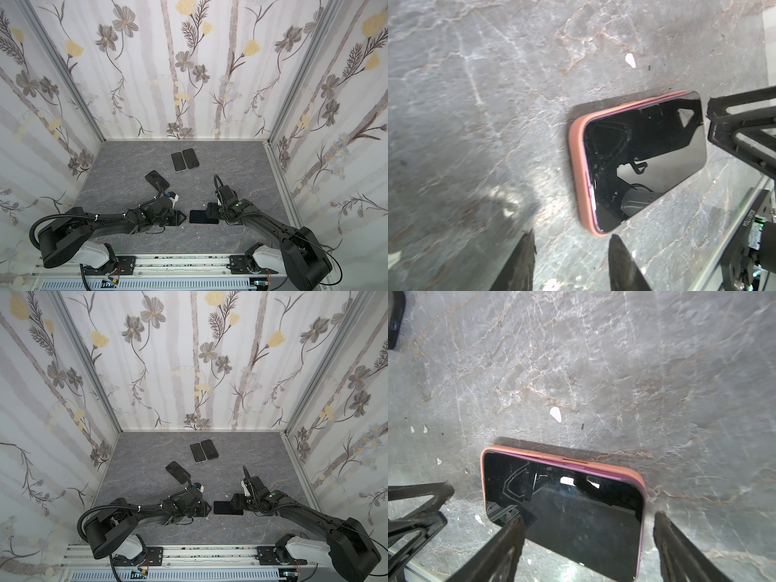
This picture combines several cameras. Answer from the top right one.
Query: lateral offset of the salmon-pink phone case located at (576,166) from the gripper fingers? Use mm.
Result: Estimate: 4 mm right.
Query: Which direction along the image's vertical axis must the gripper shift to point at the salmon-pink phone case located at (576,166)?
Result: It has to go up to point at the salmon-pink phone case located at (576,166).
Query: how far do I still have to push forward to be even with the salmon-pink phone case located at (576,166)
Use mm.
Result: 41 mm along the approach axis.
